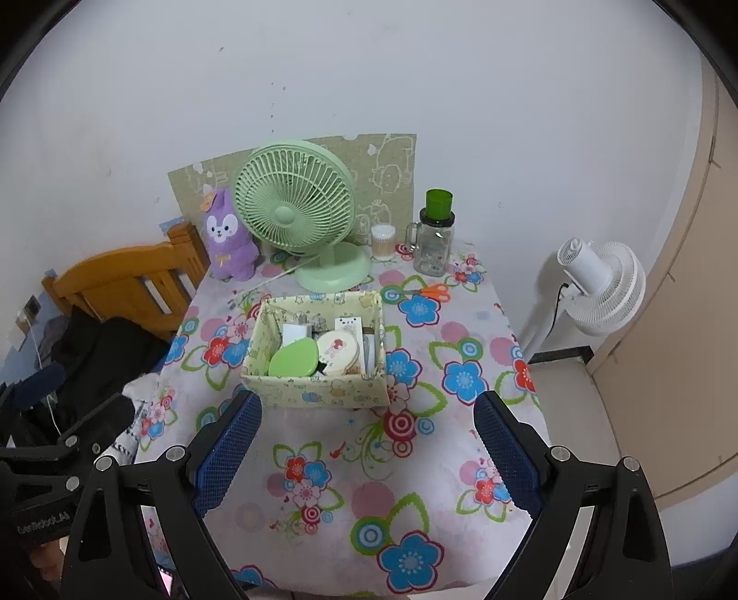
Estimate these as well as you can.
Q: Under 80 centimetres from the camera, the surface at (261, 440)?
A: yes
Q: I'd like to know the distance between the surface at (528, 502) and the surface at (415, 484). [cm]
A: It comes to 33.0 centimetres.
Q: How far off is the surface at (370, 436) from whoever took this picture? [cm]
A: The surface at (370, 436) sits about 39.1 centimetres away.
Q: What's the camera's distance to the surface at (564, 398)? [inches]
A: That's 43.9 inches.
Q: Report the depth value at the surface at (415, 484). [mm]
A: Looks like 338 millimetres.
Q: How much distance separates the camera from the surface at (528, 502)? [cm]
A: Close to 6.0 centimetres.
